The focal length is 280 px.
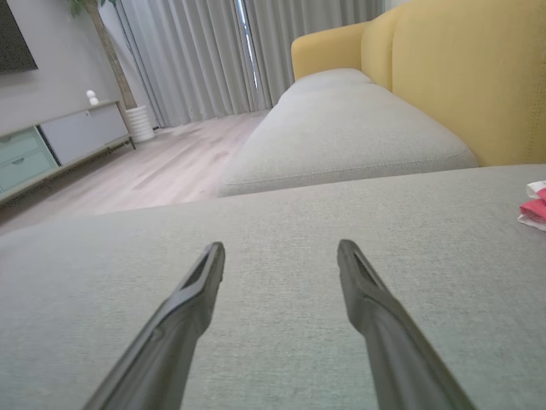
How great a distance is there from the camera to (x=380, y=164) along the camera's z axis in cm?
55.7

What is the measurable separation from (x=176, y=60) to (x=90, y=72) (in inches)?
38.88

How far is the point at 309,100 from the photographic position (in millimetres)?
1198

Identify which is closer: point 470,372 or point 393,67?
point 470,372

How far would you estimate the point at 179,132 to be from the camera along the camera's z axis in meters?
3.35

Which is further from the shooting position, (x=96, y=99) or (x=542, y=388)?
(x=96, y=99)

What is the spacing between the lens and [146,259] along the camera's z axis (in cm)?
31.0

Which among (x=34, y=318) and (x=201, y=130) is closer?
(x=34, y=318)

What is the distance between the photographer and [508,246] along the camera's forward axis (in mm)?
226

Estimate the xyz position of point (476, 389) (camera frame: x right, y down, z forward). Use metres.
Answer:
(0.111, 0.101, 0.140)

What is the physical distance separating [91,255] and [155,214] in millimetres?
112

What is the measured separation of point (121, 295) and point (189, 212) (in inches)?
6.69

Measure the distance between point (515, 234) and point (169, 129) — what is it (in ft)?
12.68

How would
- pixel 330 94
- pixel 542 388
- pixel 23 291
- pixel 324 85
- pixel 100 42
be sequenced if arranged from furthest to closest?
pixel 100 42 > pixel 324 85 > pixel 330 94 > pixel 23 291 > pixel 542 388

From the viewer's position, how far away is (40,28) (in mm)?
2449

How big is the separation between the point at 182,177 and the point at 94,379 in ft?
5.62

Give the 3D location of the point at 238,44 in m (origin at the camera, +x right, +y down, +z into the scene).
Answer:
(-0.400, -1.838, 3.349)

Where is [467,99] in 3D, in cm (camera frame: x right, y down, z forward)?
(43.2, -23.5, 62.7)

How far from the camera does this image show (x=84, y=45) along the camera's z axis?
113.85 inches

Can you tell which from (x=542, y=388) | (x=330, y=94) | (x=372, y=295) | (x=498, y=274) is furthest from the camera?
(x=330, y=94)

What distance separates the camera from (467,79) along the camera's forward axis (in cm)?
62.1

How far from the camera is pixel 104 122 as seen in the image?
8.516 feet

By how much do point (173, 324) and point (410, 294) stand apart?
7.39 inches
